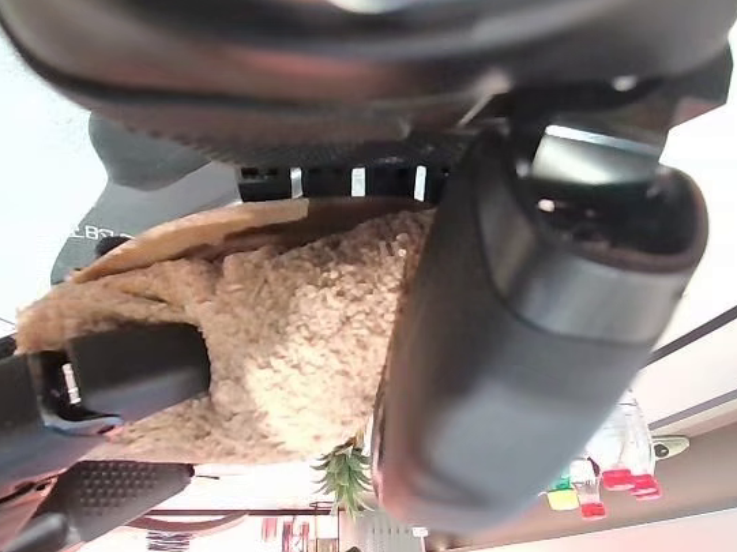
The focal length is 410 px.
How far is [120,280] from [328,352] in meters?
0.062

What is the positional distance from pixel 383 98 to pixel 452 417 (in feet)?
0.173

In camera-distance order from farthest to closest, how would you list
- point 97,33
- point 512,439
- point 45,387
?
point 45,387 > point 512,439 > point 97,33

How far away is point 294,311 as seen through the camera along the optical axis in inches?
3.62

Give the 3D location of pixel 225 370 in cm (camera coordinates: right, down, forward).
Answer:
(-3.6, 2.4, 10.3)

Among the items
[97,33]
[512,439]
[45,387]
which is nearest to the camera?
[97,33]

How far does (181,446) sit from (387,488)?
0.061m

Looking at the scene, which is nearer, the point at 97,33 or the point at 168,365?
the point at 97,33

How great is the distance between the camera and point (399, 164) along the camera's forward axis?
3.19 inches

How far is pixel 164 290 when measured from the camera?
10.7cm

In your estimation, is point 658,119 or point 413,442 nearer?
point 658,119

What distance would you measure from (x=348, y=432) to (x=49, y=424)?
0.074 meters

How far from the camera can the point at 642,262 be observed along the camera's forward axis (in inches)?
2.06

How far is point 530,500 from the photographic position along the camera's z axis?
0.282ft

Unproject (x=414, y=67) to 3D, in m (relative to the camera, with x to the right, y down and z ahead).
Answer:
(0.006, -0.025, 0.049)

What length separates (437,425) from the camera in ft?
0.244

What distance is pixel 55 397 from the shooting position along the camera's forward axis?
0.100m

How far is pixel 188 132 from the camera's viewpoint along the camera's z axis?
0.222ft

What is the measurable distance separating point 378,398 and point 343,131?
5.9cm

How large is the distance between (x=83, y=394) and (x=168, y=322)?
0.081 feet

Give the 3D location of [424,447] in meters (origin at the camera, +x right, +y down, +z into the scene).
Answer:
(0.011, 0.033, 0.079)

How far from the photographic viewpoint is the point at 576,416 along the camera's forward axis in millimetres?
66

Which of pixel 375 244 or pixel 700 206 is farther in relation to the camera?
pixel 375 244
